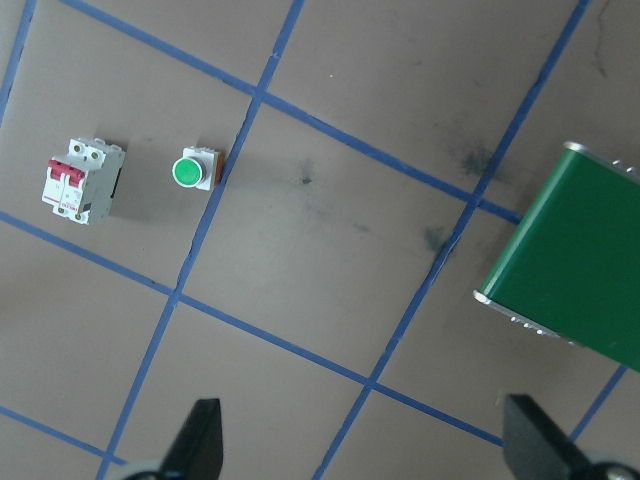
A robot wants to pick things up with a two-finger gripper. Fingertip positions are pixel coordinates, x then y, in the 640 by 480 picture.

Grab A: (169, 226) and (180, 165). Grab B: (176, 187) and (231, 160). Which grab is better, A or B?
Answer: B

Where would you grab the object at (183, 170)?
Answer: [[187, 136], [208, 200]]

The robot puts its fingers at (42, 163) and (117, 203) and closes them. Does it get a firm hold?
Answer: Yes

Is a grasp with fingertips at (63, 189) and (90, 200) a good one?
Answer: No

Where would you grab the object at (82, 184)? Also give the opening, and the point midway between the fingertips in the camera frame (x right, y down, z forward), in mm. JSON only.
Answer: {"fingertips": [[41, 159], [119, 201]], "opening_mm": 84, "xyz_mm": [-237, -55, 447]}

